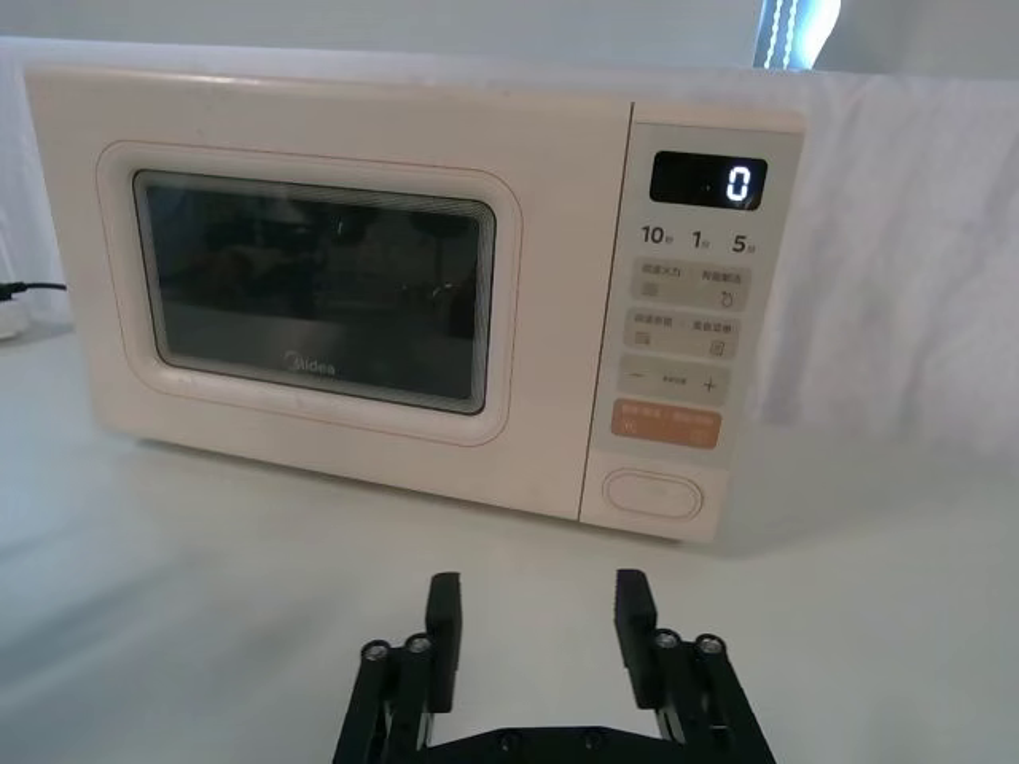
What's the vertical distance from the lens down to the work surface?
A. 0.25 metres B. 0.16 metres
A
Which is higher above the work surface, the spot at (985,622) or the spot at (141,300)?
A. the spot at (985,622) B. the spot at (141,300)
B
